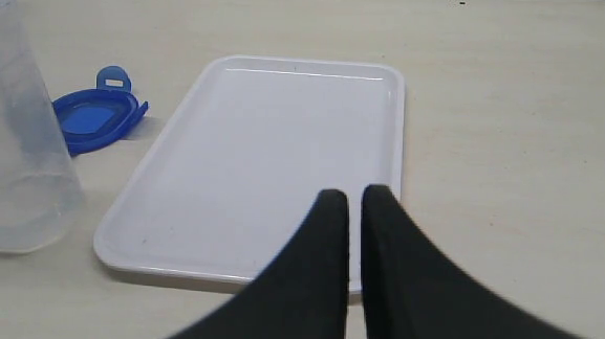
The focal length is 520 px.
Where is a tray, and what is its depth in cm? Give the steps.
Pixel: (263, 158)
Edge pixels: (144, 158), (402, 183)
Size in pixels = √((402 − 144)² + (183 − 158)²) = 259 px
Physical size ≈ 20.5 cm
Distance = focal length × physical size ÷ size in pixels = 520 × 20.5 ÷ 259 = 41.2 cm
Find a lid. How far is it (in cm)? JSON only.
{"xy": [95, 118], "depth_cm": 47.0}
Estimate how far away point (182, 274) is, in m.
0.329
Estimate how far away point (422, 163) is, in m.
0.424
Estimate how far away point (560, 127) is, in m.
0.466
